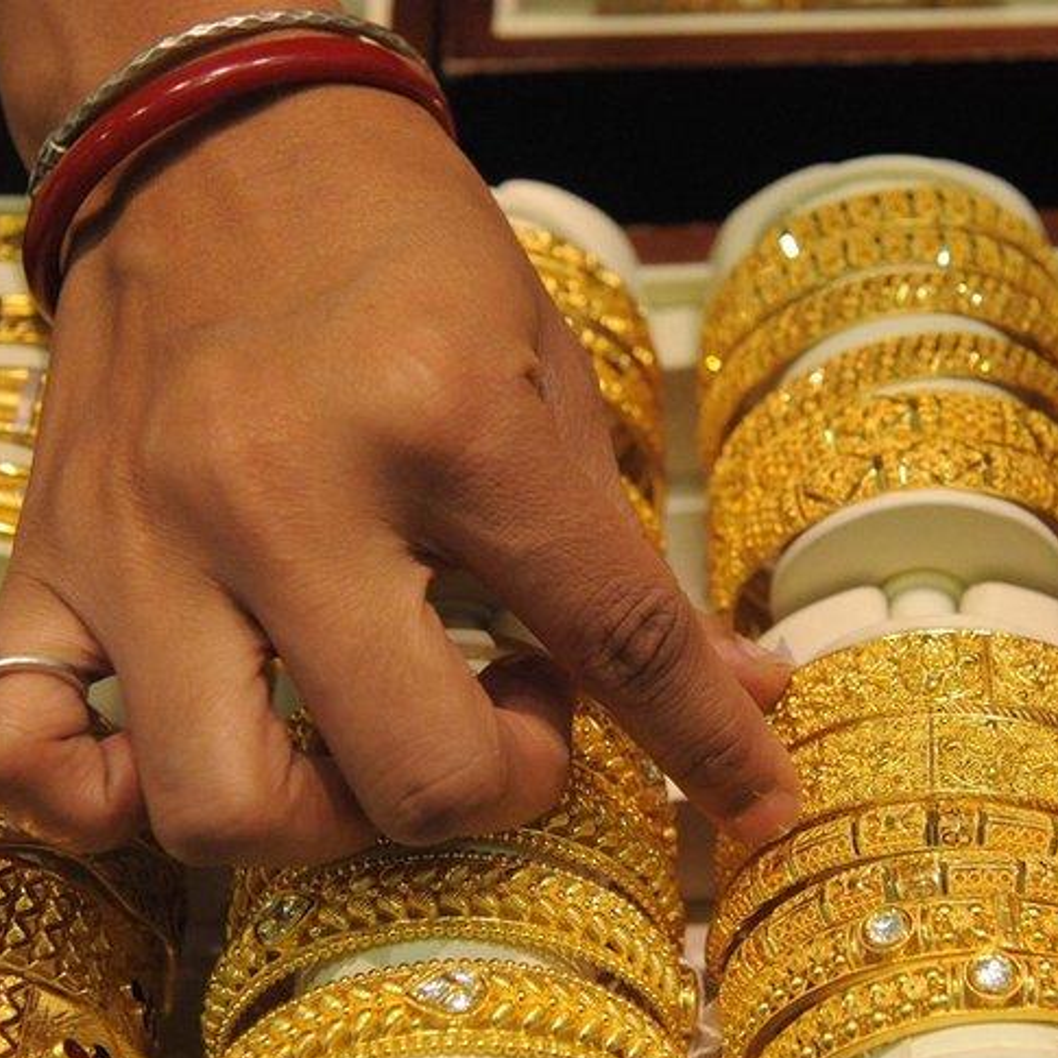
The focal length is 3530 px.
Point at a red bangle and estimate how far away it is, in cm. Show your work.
Position in the image: (199, 101)
Opposite edges: (29, 210), (387, 49)
Apparent span = √((387 − 29)² + (210 − 49)²) = 393 px
Real span ≈ 5.6 cm
Depth = focal length × real span / apparent span = 3530 × 5.6 / 393 = 50.3 cm
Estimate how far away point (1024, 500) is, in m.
0.54
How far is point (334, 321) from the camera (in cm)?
47.5
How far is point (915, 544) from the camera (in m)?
0.55
